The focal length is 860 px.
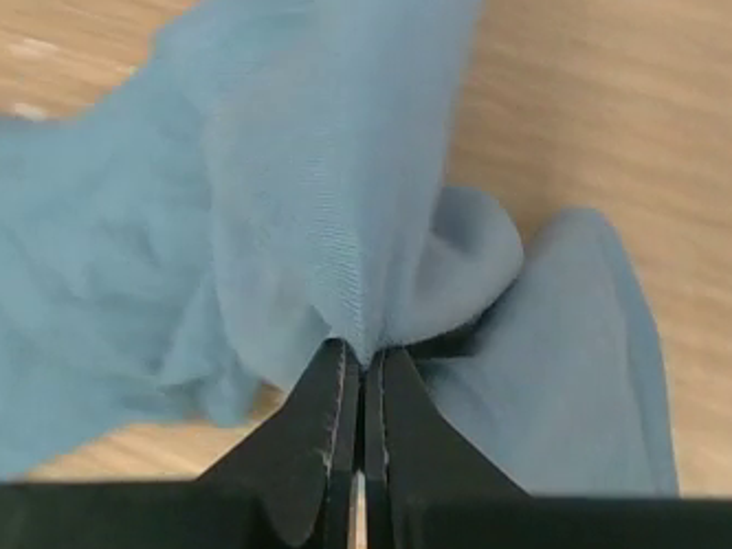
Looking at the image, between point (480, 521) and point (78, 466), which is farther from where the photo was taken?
point (78, 466)

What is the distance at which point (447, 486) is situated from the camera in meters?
0.085

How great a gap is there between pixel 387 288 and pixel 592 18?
1.119ft

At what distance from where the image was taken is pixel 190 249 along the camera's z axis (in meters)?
0.436

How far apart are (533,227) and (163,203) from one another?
0.620 ft

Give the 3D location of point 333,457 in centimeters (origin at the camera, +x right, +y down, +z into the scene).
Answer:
(-0.4, 2.0, 9.2)

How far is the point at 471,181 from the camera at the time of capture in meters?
0.448

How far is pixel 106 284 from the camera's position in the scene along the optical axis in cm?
45.6

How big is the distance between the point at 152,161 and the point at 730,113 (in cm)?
29.3

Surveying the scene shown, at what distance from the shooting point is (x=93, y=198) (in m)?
0.461

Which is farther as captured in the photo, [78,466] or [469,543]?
[78,466]

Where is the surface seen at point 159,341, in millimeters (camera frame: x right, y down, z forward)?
(-107, 35, 447)

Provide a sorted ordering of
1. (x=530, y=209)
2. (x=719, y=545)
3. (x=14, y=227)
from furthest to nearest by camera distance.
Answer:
(x=14, y=227) > (x=530, y=209) > (x=719, y=545)

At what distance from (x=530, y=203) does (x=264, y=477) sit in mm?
370

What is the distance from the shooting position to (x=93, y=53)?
1.669 feet

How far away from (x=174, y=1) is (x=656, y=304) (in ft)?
1.046

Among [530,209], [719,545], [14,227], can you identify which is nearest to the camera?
[719,545]

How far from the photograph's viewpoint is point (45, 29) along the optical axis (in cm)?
51.9

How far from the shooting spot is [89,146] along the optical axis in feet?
1.536

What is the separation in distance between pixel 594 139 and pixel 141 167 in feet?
0.767

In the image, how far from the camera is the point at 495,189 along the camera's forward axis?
0.445 m

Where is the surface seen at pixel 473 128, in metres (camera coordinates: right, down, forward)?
(0.057, -0.077, 0.451)

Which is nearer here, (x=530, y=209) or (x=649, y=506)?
(x=649, y=506)
